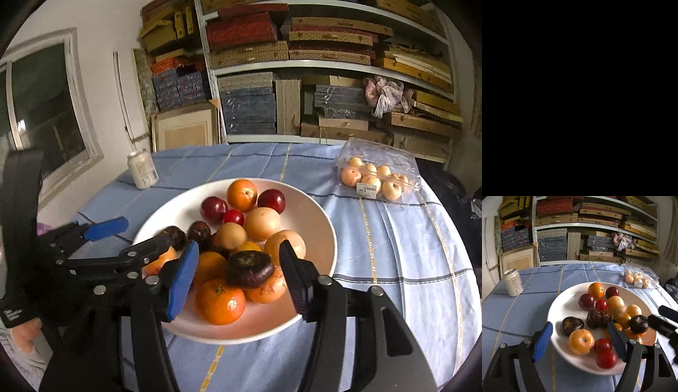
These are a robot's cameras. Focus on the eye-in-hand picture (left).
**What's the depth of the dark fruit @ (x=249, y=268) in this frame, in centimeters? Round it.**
14 cm

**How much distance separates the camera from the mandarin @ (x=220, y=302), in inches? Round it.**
5 in

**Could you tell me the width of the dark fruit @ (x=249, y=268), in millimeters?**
41 mm

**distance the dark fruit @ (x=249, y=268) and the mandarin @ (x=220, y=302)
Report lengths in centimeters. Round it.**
4 cm

